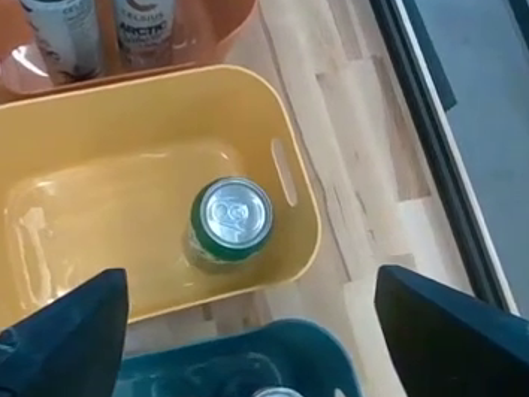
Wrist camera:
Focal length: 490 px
Which half of a mirrored copy of this photo contains the part of the yellow bin at (69, 173), right or left? right
Suppose the image were accidentally flipped top-to-bottom. On which side of centre would the yellow bin at (69, 173) then be, left or right? left
